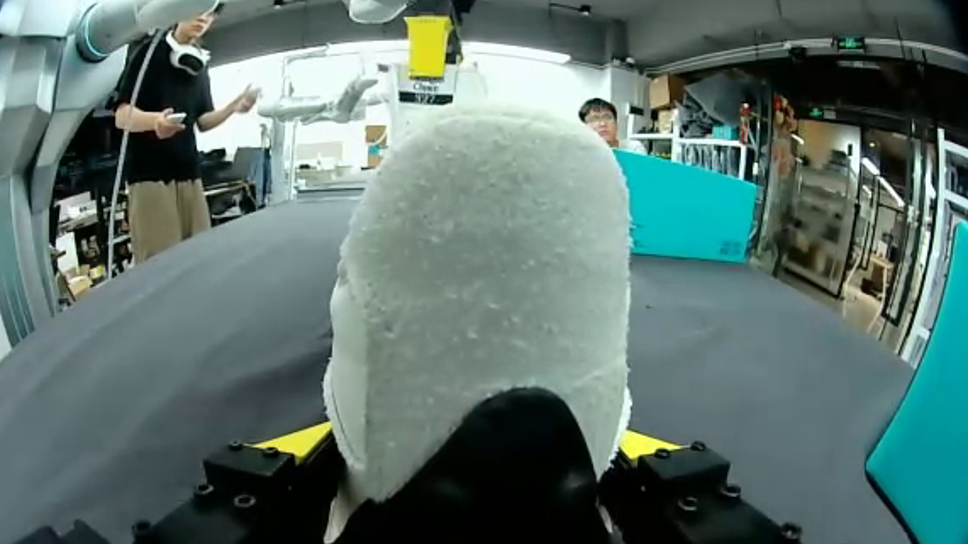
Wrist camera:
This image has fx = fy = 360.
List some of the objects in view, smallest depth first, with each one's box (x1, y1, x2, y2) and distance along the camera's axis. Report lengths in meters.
teal box: [614, 149, 756, 263], 0.431 m
cardboard box: [649, 75, 685, 108], 3.583 m

